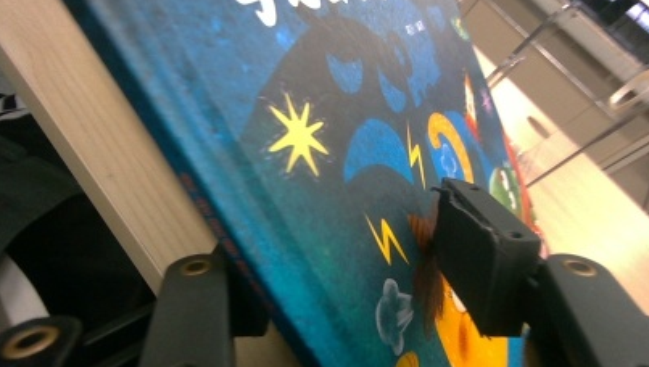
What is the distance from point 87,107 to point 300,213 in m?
0.142

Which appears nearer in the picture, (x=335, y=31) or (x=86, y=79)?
(x=335, y=31)

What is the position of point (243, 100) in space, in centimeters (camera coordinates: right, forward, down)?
(-1.4, 6.0, -1.4)

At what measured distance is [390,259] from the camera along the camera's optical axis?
79 mm

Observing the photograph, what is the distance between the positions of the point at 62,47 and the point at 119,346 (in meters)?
0.165

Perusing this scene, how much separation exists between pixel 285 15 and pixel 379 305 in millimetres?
64

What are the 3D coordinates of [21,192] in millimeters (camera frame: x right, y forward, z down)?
(-189, 221, 5)

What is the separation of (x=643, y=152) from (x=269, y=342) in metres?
1.666

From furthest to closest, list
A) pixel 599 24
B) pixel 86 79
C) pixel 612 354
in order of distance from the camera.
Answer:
pixel 599 24 → pixel 86 79 → pixel 612 354

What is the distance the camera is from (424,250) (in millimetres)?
92

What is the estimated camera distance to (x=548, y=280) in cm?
6.3

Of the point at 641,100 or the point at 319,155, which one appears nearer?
the point at 319,155

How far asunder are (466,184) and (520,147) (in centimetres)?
36.1

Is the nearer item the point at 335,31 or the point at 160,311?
the point at 160,311

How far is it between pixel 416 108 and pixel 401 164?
0.101 feet

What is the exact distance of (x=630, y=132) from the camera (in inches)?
50.12

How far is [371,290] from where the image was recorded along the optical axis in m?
0.071

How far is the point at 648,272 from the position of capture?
373 mm

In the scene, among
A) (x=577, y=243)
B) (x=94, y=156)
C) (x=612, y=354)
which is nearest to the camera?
(x=612, y=354)

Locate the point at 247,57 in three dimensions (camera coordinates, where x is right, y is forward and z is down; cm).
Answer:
(-1.4, 6.3, -2.3)

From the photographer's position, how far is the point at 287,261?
59 mm

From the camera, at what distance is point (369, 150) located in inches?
3.30

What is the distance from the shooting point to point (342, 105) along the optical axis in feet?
0.263
